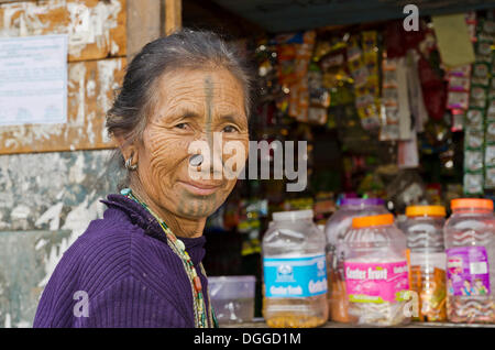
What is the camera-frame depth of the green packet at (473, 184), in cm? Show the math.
Edge pixels: (473, 173), (473, 194)
Actual size across the line of sight: about 15.6 cm
Size in pixels = 194 - 173 = 21 px
Focal length: about 530 px
Distance = focal length * actual size / size in pixels = 530 * 15.6 / 21 = 393.7 cm
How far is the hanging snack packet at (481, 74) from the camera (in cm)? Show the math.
Edge pixels: (480, 62), (480, 85)
Actual size across the line of sight: about 17.2 cm
Size in pixels = 85 - 62 = 23 px
Distance = focal length * actual size / size in pixels = 530 * 17.2 / 23 = 396.3 cm
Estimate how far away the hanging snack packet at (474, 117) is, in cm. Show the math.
Edge pixels: (474, 108), (474, 129)
Actual size across the line of sight: about 15.3 cm
Size in pixels = 129 - 108 = 21 px
Distance = focal length * actual size / size in pixels = 530 * 15.3 / 21 = 386.1 cm
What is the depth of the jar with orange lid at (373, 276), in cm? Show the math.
Edge pixels: (373, 214), (380, 325)
Actual size across the line of sight: about 38.5 cm
Size in pixels = sqrt((380 - 373)^2 + (325 - 214)^2) = 111 px
Distance = focal length * actual size / size in pixels = 530 * 38.5 / 111 = 183.8 cm
